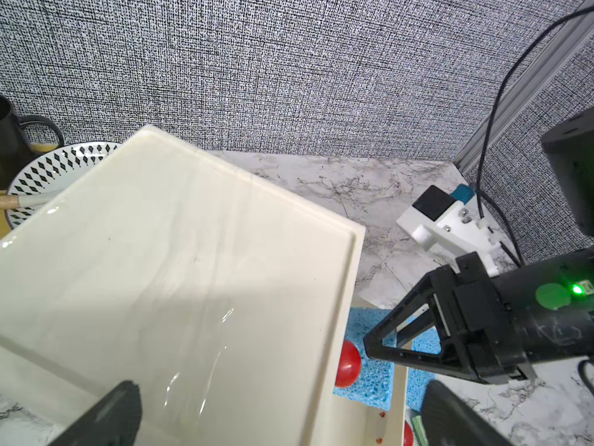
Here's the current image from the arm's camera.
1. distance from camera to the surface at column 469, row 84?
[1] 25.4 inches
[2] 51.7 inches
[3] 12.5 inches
1
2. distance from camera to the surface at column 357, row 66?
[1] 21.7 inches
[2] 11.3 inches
1
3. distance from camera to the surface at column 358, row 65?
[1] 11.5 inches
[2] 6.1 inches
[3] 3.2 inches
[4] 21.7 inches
4
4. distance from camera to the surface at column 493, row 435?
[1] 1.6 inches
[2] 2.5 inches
2
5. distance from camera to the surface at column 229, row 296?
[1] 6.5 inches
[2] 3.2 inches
1
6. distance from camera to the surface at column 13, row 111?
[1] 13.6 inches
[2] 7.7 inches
1
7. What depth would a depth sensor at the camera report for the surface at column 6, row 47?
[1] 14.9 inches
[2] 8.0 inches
1
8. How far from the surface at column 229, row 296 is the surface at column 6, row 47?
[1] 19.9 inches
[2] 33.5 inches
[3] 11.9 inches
1
